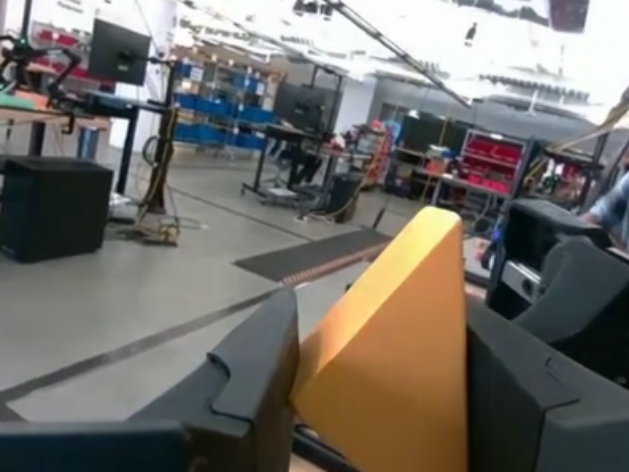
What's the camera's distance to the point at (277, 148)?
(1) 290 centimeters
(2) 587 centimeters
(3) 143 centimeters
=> 2
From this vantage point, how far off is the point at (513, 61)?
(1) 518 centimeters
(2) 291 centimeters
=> 1
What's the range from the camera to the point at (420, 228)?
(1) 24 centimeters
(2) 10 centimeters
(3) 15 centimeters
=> 2
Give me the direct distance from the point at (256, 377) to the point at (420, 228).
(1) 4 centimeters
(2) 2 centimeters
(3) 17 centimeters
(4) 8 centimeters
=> 1
